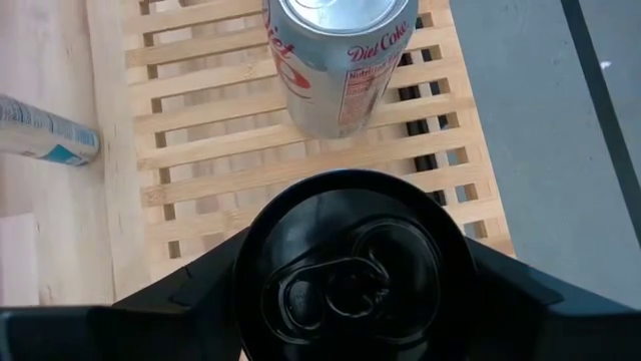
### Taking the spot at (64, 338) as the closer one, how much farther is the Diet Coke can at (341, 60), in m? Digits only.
0.089

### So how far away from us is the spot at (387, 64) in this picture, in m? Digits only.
0.137

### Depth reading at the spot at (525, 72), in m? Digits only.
1.304

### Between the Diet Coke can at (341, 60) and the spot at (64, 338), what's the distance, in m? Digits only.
0.116

